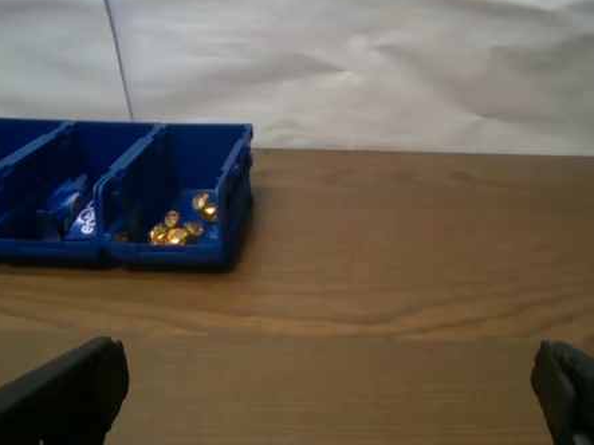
[request] Could you work out how far sideways the hand has to go to line up with the gold candy located at (170, 219)?
[reply] 16.1 centimeters to the left
[request] Looking down the gripper's axis, how far ahead of the tips is the blue packet located at (61, 209)?
[reply] 27.3 centimeters
[request] Should the hand be moved left or right to match up with the blue packet located at (61, 209)?
[reply] Left
[request] How far ahead of the fingertips is the gold candy located at (170, 219), measured along the gripper's pointing direction?
[reply] 28.7 centimeters
